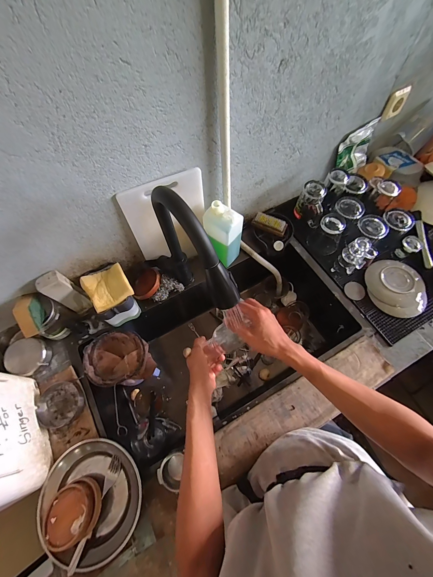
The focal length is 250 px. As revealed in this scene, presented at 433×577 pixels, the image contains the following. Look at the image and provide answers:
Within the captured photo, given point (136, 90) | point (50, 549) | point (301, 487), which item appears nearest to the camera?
point (301, 487)

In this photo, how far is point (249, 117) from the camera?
0.550 m

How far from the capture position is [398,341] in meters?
0.686

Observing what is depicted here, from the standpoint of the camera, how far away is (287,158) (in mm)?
726

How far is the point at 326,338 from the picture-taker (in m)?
0.888

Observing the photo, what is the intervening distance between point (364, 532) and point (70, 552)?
0.570 m

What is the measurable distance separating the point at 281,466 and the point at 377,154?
41.28 inches

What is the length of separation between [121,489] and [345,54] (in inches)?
41.87

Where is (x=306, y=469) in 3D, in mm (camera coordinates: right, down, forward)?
(155, 313, 437)

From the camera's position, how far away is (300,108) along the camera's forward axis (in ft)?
1.988

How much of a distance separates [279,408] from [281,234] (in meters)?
0.496

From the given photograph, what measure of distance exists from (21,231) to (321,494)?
26.18 inches

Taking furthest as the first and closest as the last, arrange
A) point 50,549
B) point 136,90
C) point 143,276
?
point 143,276 > point 50,549 > point 136,90

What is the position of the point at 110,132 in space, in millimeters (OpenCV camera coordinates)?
(-181, -266, 429)

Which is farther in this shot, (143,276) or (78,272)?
(143,276)

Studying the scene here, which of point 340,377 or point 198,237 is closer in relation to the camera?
point 198,237

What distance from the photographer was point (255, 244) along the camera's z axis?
0.825m

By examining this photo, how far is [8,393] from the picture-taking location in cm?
53.8

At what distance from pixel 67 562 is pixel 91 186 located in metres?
0.735

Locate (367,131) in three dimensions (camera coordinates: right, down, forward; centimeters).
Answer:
(48.2, -50.2, 80.6)

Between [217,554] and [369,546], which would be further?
[217,554]

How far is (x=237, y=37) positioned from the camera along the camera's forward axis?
1.363ft

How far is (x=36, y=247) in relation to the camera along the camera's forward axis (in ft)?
1.755
